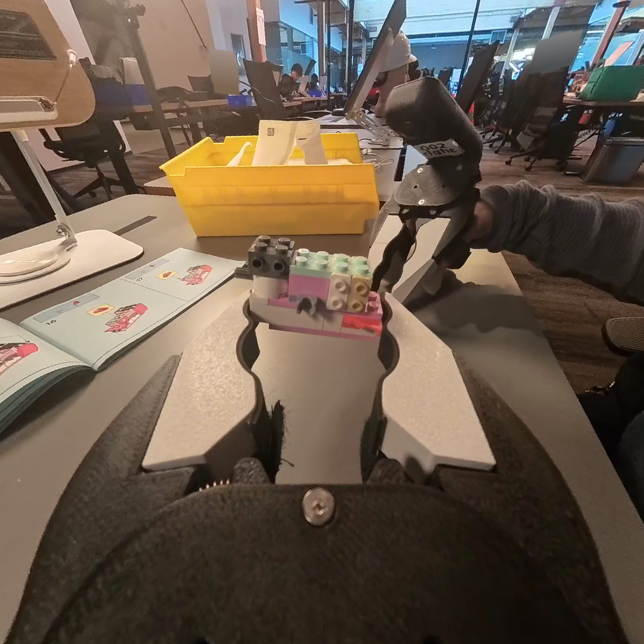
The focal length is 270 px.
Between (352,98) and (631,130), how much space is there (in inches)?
171.47

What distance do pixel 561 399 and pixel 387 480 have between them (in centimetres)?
21.5

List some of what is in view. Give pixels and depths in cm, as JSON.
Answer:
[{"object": "shiny yellow plastic bin", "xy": [271, 188], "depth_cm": 36.9}, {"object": "brick model", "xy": [313, 296], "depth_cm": 10.7}, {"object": "open paper booklet", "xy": [104, 306], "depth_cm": 28.7}, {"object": "smooth grey worktop", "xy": [313, 400], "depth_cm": 19.9}]

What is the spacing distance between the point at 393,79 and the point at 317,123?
1711 millimetres

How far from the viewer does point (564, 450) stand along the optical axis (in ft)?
0.555

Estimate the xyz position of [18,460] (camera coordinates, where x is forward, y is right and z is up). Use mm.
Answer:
(168, -188, -86)

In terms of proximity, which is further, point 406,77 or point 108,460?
point 406,77

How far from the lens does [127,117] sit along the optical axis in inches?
66.56

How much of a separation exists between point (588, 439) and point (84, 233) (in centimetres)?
65.8

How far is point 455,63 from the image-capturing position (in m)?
4.742

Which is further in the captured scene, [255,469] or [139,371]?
[139,371]

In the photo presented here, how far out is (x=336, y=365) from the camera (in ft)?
0.737

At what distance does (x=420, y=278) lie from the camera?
0.245 m

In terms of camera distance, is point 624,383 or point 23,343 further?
point 624,383

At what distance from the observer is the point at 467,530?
0.047 meters

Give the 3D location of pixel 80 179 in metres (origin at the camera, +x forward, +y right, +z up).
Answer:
(3.239, -2.893, 1.703)

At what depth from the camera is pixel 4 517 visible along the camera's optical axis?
5.70 inches

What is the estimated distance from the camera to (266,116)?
184.5cm
